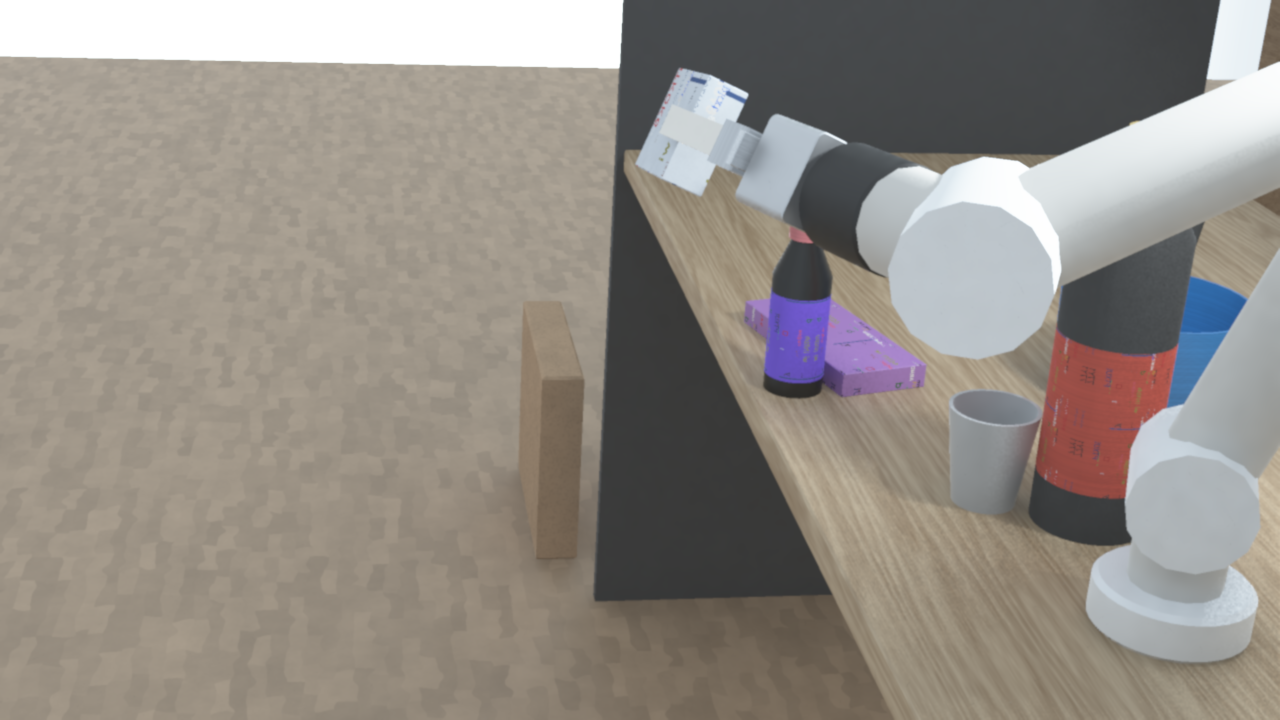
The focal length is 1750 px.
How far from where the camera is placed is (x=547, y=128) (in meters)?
4.986

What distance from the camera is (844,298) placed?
179.0cm

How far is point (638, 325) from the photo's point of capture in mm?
2374

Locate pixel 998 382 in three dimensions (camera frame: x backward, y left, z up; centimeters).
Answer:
(-160.1, -32.8, -2.1)

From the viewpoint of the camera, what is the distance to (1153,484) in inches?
44.40

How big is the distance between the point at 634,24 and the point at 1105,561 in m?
1.197

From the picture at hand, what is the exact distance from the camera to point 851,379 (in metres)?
1.545

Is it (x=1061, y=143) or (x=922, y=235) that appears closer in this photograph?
(x=922, y=235)

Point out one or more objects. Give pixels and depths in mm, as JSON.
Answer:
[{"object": "bottle", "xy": [798, 320], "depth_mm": 1513}]

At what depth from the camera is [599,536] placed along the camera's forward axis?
2.489 meters

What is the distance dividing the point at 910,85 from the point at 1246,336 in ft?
4.091

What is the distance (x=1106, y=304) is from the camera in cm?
124.5

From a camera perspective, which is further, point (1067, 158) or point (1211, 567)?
point (1211, 567)

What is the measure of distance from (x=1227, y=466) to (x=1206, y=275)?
0.866m

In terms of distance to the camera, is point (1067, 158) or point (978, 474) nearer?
point (1067, 158)

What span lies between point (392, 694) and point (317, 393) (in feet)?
3.275

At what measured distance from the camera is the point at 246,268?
12.347 ft

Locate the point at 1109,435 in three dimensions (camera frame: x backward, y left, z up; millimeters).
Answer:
(-1277, -343, -55)
